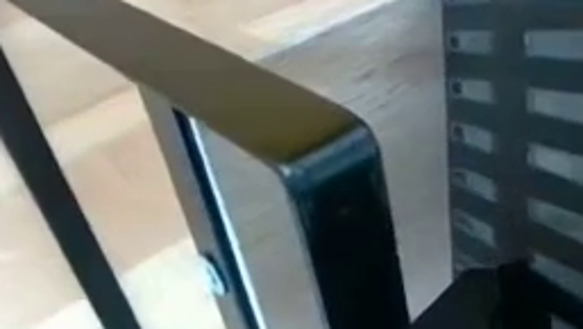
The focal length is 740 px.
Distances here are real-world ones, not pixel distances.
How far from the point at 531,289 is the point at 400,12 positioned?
22.5 centimetres

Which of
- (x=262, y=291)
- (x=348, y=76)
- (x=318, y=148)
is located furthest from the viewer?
(x=348, y=76)

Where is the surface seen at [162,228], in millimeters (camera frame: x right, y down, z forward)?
(-45, 24, 283)

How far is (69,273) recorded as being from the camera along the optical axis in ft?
0.885

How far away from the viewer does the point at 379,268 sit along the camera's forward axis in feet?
0.272

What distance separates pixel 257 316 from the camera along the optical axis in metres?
0.114

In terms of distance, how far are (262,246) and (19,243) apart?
0.180 metres

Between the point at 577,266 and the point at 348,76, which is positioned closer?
the point at 577,266

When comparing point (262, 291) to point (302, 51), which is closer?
point (262, 291)

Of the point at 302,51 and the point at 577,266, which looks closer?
the point at 577,266

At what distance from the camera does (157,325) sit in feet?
0.972

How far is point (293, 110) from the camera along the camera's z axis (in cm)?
8.4

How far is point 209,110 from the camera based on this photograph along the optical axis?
0.294 ft

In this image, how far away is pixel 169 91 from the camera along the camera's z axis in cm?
9.6

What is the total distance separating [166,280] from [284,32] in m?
0.103

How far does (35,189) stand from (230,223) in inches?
6.43

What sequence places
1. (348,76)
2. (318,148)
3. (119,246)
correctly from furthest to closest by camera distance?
(348,76) > (119,246) > (318,148)

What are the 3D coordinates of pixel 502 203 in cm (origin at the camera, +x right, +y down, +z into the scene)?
(3.4, 0.6, 11.5)

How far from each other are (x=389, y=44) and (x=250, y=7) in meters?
0.070

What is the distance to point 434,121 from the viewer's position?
34.7 centimetres

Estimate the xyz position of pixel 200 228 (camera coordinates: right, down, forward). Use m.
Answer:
(-0.013, 0.010, 0.117)

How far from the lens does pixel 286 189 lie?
0.076 meters

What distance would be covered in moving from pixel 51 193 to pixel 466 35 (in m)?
0.167
